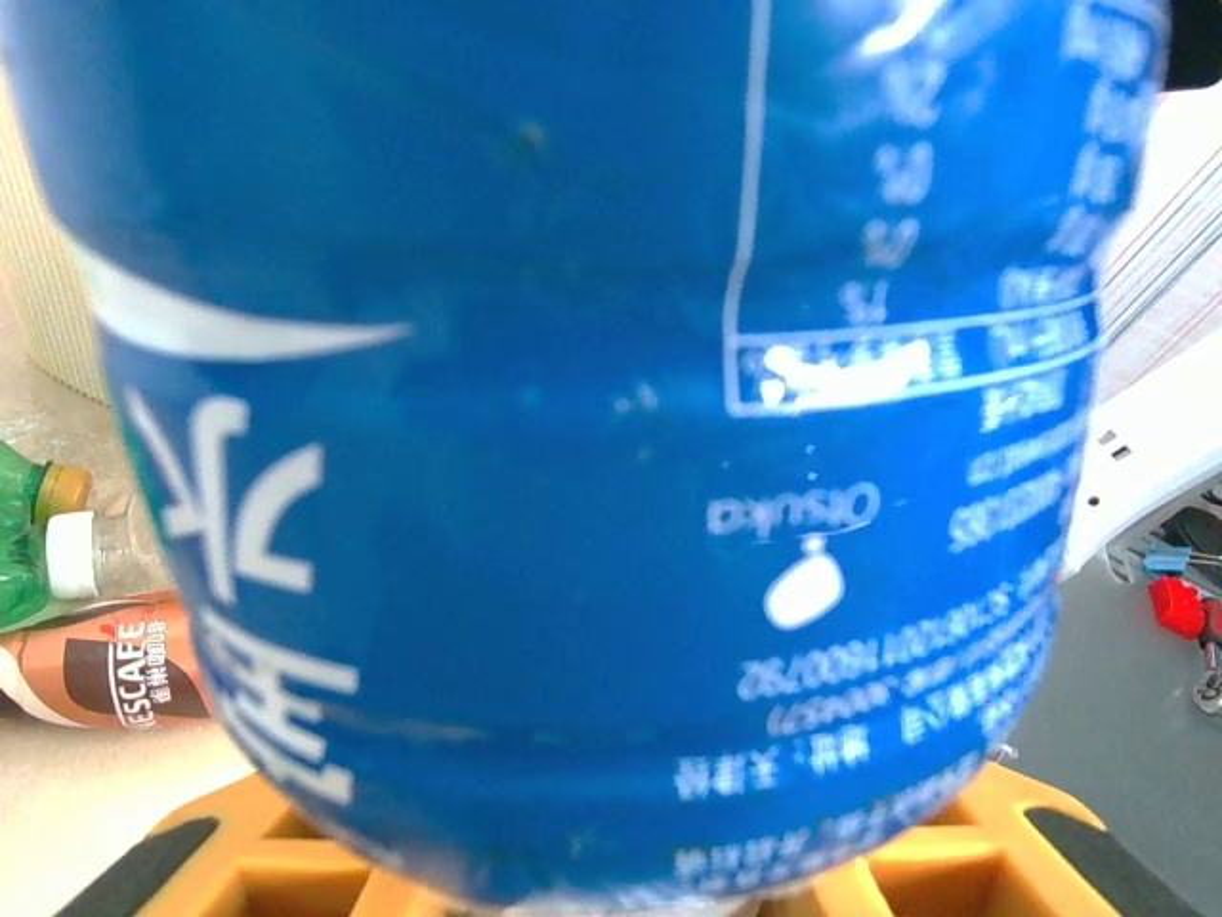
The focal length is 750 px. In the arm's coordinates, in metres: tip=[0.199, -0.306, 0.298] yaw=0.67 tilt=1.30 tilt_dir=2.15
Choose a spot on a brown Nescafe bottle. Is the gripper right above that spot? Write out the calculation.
Brown Nescafe bottle: at (105, 679)
Spot straight below the gripper: (609, 725)
Error right in the image ≈ -0.132 m
Error up in the image ≈ 0.107 m
Image right, in the arm's axes = (cos(yaw), sin(yaw)) = (cos(0.67), sin(0.67)) = (0.784, 0.621)
Image up, in the arm's axes = (-sin(yaw), cos(yaw)) = (-0.621, 0.784)
Move = error right × image right + error up × image up = -0.132 × (0.784, 0.621) + 0.107 × (-0.621, 0.784) = (-0.170, 0.002) m
New position = tip + move = (0.199, -0.306) + (-0.170, 0.002) = (0.029, -0.304) m
Distance to move = √((-0.170)² + 0.002²) = 0.170 m
Lined up (within 0.02 m)? 0.170 ≥ 0.02, so no
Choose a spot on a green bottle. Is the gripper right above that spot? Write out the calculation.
Green bottle: at (27, 545)
Spot straight below the gripper: (609, 725)
Error right in the image ≈ -0.191 m
Error up in the image ≈ 0.164 m
Image right, in the arm's axes = (cos(yaw), sin(yaw)) = (cos(0.67), sin(0.67)) = (0.784, 0.621)
Image up, in the arm's axes = (-sin(yaw), cos(yaw)) = (-0.621, 0.784)
Move = error right × image right + error up × image up = -0.191 × (0.784, 0.621) + 0.164 × (-0.621, 0.784) = (-0.252, 0.010) m
New position = tip + move = (0.199, -0.306) + (-0.252, 0.010) = (-0.053, -0.296) m
Distance to move = √((-0.252)² + 0.010²) = 0.252 m
Lined up (within 0.02 m)? 0.252 ≥ 0.02, so no
